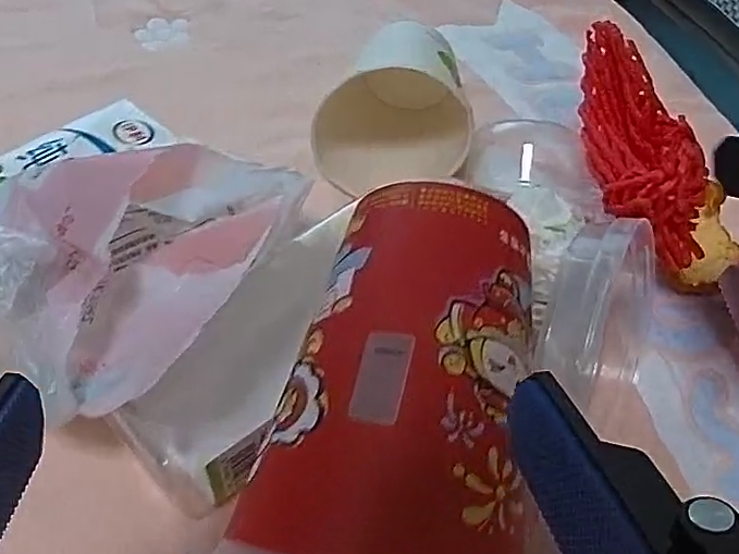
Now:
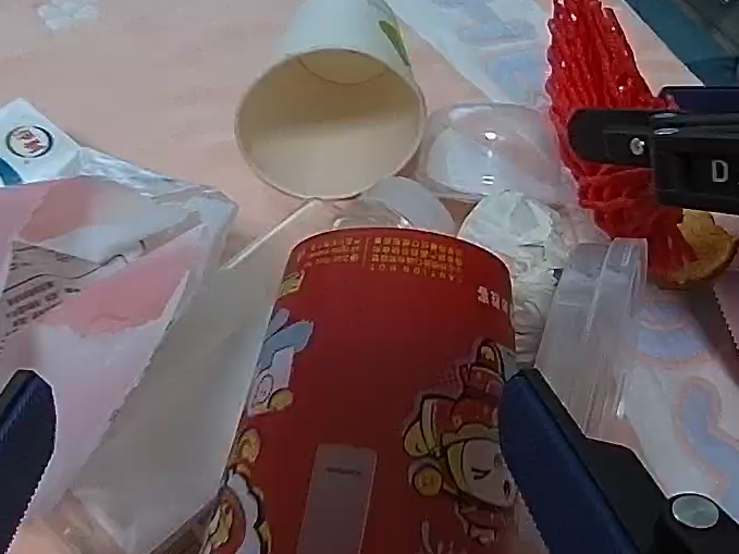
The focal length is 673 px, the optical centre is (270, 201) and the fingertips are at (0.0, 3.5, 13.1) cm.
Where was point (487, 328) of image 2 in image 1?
[506, 262]
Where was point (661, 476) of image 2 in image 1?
[676, 477]
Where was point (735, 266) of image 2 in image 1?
out of view
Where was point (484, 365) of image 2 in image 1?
[503, 286]
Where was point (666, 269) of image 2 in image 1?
[678, 266]
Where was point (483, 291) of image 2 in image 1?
[504, 233]
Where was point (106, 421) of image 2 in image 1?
[190, 339]
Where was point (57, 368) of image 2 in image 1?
[152, 299]
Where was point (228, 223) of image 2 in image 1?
[303, 196]
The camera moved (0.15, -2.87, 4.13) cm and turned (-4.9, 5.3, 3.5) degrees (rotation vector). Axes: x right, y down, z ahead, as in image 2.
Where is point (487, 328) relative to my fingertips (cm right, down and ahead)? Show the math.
In image 1: (506, 262)
Lens distortion: small
Without the rotation = (506, 262) rotated by (4.9, -5.3, -3.5) degrees = (439, 191)
Parallax in y = 191 - 328 = -137 px
Pixels from centre = 191 - 201 = -10 px
Depth = (focal length * move down - pixels from centre * move ahead) / parallax = (673 * (-2.87) - (-10) * 4.13) / (-137) = (-1931.51 - (-41.3)) / (-137) = -1890.21 / (-137) = 13.8 cm
Right of the camera ≈ 4.7 cm
Down from the camera ≈ 2.7 cm
From the fingertips = (right, down, depth) - fingertips = (4.7, 2.7, 13.8) - (0.0, 3.5, 13.1) = (4.7, -0.8, 0.7) cm
Between the fingers? maybe
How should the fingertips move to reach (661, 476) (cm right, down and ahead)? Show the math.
In image 1: (676, 477)
Lens distortion: too large to triangulate
Depth ≈ 19.2 cm
Right of the camera ≈ 13.7 cm
Down from the camera ≈ 9.6 cm
From the fingertips = (right, down, depth) - fingertips = (13.7, 9.6, 19.2) - (0.0, 3.5, 13.1) = (13.7, 6.1, 6.1) cm
Between the fingers? no
